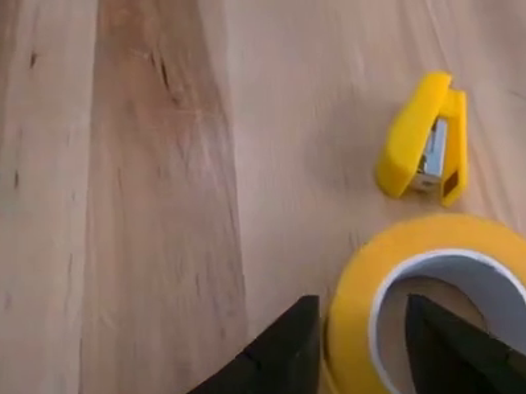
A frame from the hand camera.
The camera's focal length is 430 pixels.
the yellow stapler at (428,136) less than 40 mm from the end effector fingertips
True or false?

False.

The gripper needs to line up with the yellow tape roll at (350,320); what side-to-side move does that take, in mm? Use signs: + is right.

-5

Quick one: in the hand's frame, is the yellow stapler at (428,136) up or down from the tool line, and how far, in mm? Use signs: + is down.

-39

